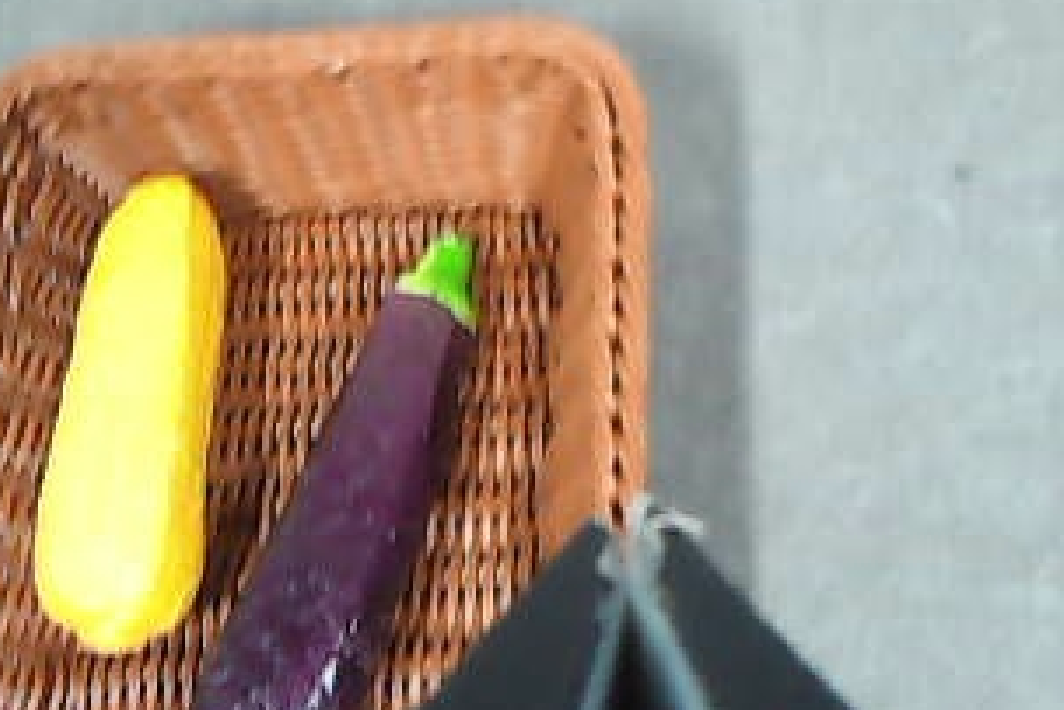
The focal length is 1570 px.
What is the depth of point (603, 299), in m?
0.400
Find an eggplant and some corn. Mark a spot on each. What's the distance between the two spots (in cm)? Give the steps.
Eggplant: pixel (330, 550), depth ≈ 39.7 cm
Corn: pixel (131, 417), depth ≈ 41.2 cm
Gap across the image ≈ 6.3 cm
Depth gap = 41.2 − 39.7 = 1.5 cm
Straight-line distance = √(gap across the image² + depth gap²) = √(6.3² + 1.5²) = 6.5 cm
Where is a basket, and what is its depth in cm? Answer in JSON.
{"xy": [610, 166], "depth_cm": 41.0}
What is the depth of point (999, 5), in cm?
49.1
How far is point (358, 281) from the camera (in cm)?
46.3
